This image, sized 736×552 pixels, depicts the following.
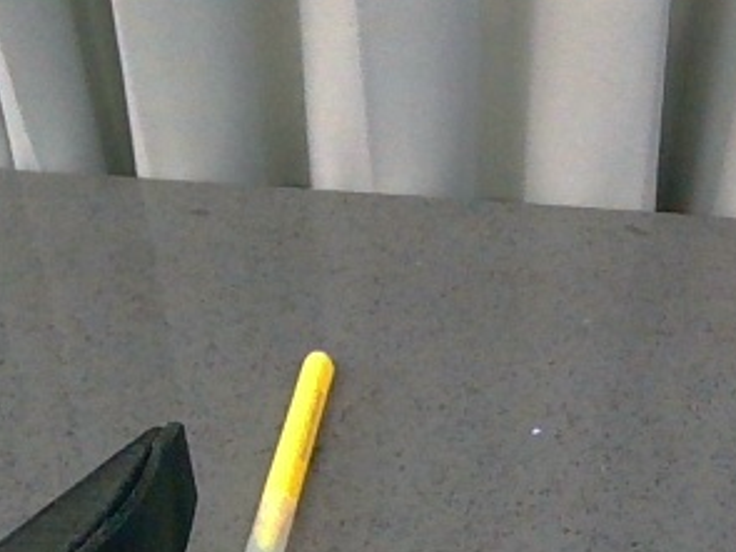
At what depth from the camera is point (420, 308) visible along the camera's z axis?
0.570 metres

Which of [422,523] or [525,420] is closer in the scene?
[422,523]

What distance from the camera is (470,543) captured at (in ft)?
1.374

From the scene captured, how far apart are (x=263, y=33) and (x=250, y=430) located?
30.7 centimetres

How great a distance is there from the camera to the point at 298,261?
0.616 m

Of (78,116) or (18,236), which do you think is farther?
(78,116)

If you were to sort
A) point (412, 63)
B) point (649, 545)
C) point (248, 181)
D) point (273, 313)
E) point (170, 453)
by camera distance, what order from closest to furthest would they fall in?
point (170, 453) < point (649, 545) < point (273, 313) < point (412, 63) < point (248, 181)

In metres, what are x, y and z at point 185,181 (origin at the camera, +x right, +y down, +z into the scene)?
(-0.124, -0.066, 0.711)

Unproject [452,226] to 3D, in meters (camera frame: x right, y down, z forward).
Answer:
(0.056, -0.033, 0.649)

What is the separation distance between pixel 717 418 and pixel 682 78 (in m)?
0.265

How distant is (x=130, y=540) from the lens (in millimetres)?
88

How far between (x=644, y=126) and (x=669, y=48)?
0.055 m

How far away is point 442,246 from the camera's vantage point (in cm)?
62.7

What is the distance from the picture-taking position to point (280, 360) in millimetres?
531

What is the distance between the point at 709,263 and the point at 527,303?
0.419 ft

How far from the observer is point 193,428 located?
1.605 ft

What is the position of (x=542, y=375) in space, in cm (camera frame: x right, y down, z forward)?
(9.1, 5.2, 51.2)

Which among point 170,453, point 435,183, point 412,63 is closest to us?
point 170,453

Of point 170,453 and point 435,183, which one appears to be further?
point 435,183

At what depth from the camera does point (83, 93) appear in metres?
0.729

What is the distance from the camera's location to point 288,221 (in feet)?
2.161

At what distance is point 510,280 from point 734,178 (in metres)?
0.177

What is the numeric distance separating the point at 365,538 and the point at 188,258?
25.5 cm
